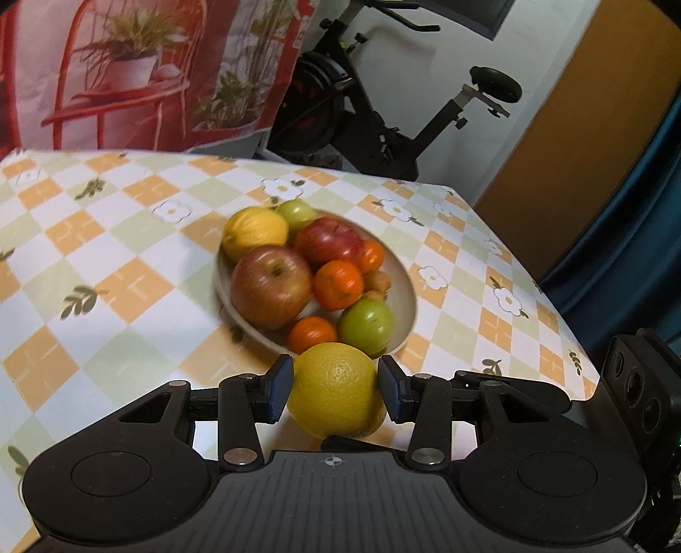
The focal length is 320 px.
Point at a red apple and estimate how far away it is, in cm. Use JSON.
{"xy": [273, 277], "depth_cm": 22.2}
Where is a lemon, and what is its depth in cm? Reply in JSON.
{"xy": [334, 396], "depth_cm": 14.3}
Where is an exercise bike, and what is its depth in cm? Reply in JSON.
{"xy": [313, 120], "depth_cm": 125.0}
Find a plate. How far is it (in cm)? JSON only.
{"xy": [400, 300], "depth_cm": 32.1}
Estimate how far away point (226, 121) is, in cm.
98.7
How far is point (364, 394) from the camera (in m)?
0.145
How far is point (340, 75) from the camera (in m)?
1.085
